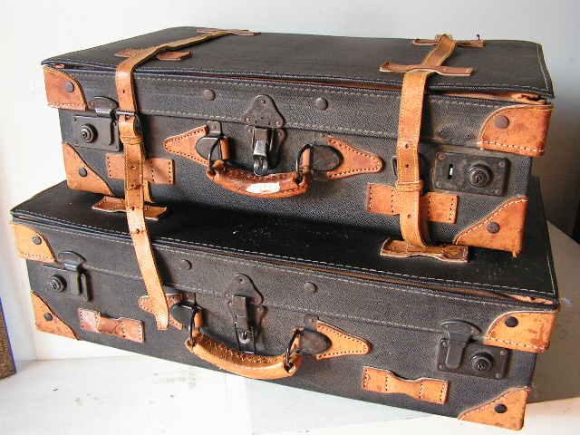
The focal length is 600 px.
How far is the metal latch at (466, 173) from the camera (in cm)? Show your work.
Edges: (433, 170), (507, 178)
Actual size ~ 7.9 cm
Size in the image = sqrt((507 - 433)**2 + (178 - 170)**2) = 74 px
Distance from the camera = focal length * actual size / size in the image = 600 * 7.9 / 74 = 64.1 cm
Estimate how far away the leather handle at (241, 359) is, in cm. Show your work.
Edges: (188, 337), (300, 362)
Actual size ~ 13.8 cm
Size in the image = sqrt((300 - 188)**2 + (362 - 337)**2) = 115 px
Distance from the camera = focal length * actual size / size in the image = 600 * 13.8 / 115 = 72.0 cm
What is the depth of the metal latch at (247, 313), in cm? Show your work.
Edges: (241, 273), (252, 353)
Actual size ~ 9.7 cm
Size in the image = sqrt((252 - 241)**2 + (353 - 273)**2) = 81 px
Distance from the camera = focal length * actual size / size in the image = 600 * 9.7 / 81 = 71.9 cm
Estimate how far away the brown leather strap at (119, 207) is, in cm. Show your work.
Edges: (96, 202), (163, 214)
Actual size ~ 8.7 cm
Size in the image = sqrt((163 - 96)**2 + (214 - 202)**2) = 68 px
Distance from the camera = focal length * actual size / size in the image = 600 * 8.7 / 68 = 76.8 cm
